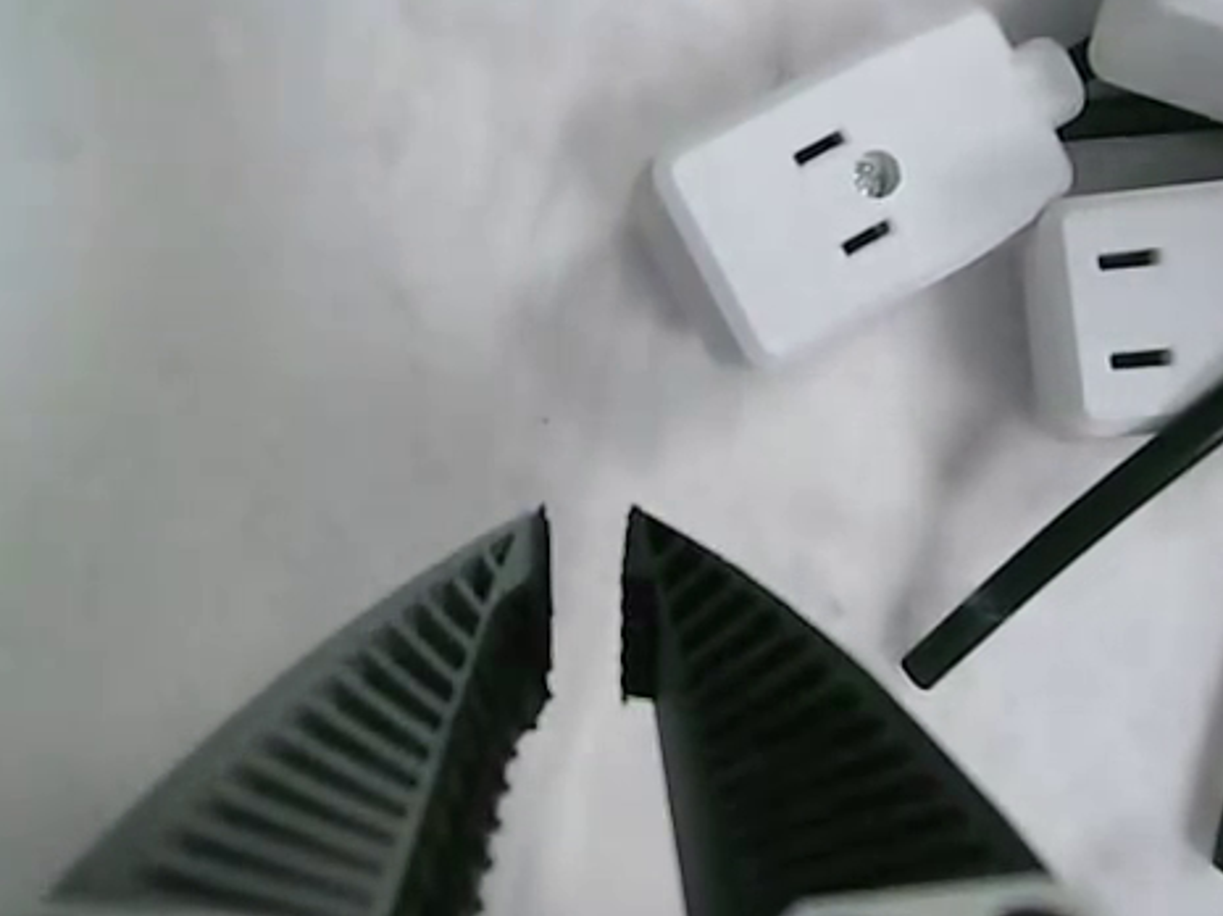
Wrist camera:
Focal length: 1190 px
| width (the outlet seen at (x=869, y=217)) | 2.4 centimeters |
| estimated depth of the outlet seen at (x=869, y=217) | 12.4 centimeters |
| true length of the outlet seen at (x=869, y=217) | 4.4 centimeters |
